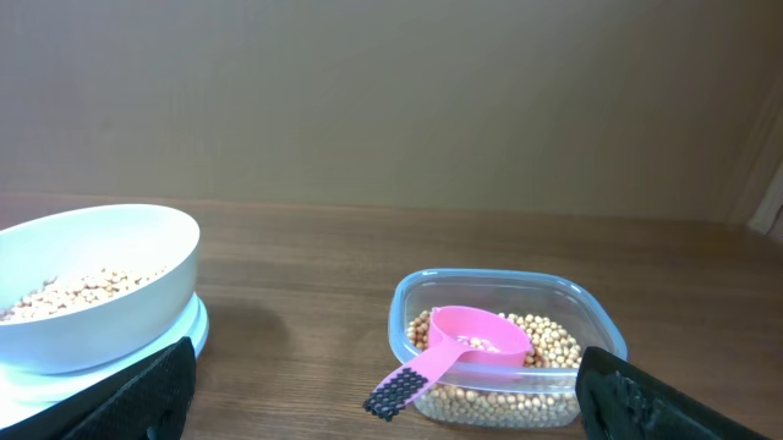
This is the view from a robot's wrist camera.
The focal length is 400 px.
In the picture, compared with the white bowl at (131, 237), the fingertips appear lower.
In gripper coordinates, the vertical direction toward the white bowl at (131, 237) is down.
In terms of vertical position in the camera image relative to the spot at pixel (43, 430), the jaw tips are further up.
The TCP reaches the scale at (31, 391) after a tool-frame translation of 23.5cm left, 14.0cm down and 11.5cm forward.
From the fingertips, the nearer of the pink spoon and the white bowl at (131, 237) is the pink spoon.
